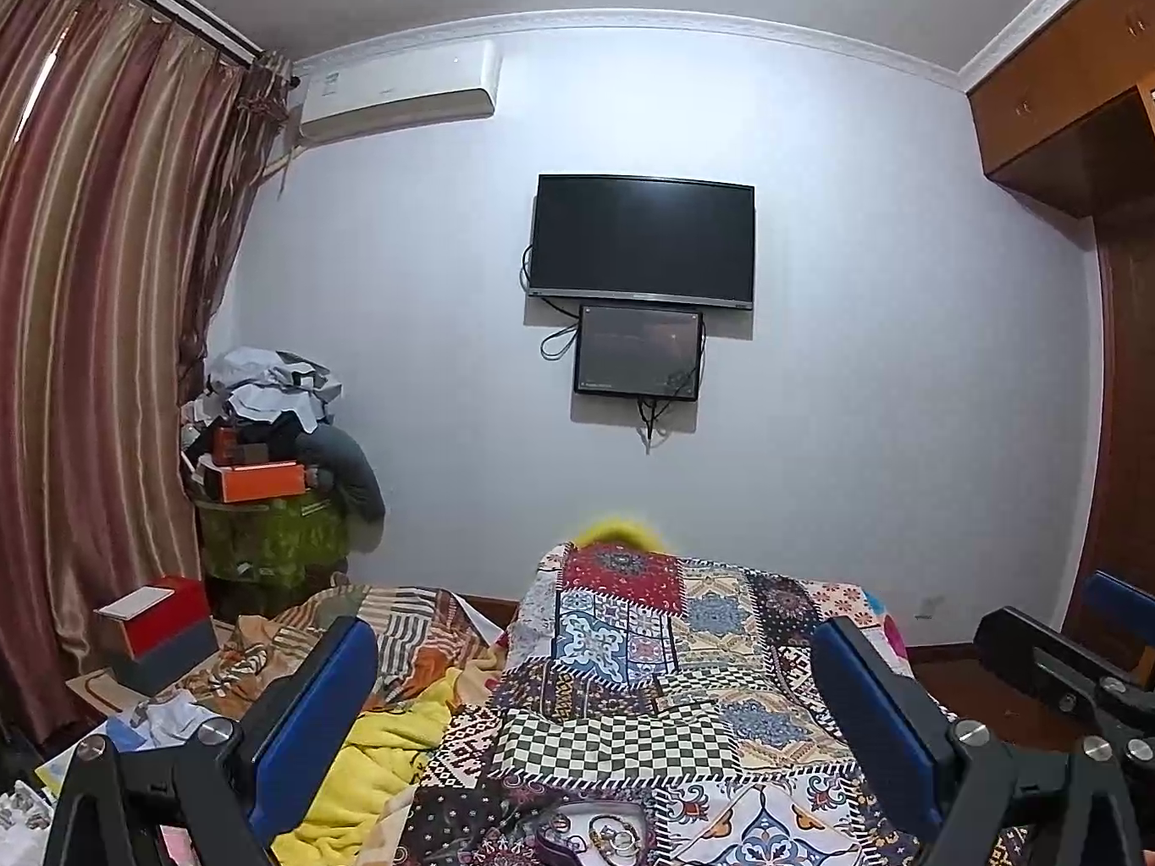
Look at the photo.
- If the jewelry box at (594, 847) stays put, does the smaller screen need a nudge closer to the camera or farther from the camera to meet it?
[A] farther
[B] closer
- B
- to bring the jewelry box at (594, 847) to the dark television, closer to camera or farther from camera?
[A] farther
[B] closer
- A
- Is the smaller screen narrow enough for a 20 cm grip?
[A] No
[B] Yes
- A
